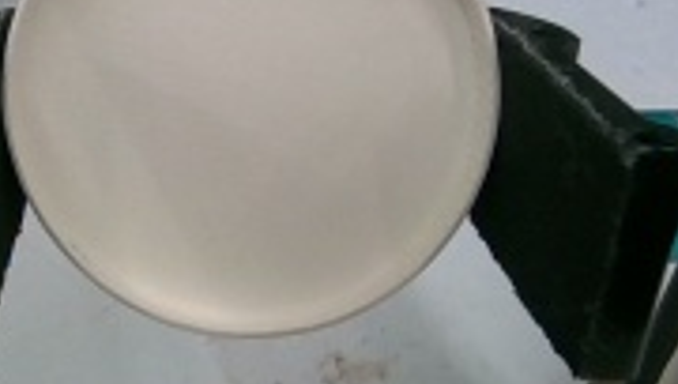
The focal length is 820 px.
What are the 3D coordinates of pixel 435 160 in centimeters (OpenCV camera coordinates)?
(1.1, -0.4, 9.9)

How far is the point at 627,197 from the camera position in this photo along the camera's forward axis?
0.081 metres

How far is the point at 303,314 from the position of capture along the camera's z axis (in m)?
0.098

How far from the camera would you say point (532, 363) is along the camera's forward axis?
0.276 meters

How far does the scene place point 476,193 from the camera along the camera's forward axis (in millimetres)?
109

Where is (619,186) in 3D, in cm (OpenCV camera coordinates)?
(2.5, -0.1, 8.1)

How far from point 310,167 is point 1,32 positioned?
4.1cm

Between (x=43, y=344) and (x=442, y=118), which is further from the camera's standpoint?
(x=43, y=344)

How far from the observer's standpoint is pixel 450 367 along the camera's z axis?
27.4cm

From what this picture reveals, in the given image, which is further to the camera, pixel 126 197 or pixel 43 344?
pixel 43 344

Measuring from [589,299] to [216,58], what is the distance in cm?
4.7

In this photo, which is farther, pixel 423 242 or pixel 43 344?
pixel 43 344

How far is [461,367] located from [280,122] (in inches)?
7.61

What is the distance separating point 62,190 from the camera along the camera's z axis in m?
0.092

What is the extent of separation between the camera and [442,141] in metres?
0.099

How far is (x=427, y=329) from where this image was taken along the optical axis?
0.928 ft

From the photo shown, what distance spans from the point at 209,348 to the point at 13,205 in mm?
185

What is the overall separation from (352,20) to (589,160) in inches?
1.18

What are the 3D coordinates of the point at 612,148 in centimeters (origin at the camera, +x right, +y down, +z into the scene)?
(2.4, -0.4, 8.2)

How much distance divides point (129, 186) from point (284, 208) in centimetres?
1.8

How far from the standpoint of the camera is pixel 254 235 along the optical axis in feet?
0.318
